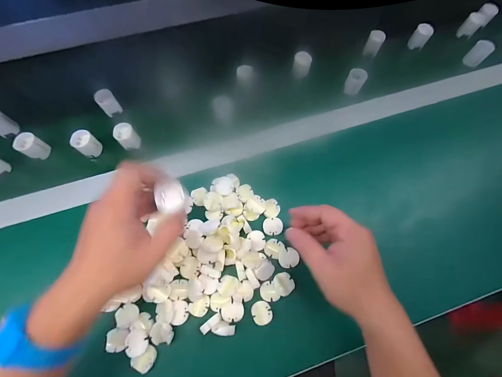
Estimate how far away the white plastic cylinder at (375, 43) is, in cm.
46.9
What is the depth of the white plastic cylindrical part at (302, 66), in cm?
44.6
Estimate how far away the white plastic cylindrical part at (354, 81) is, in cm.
43.4
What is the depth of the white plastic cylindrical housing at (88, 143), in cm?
38.7
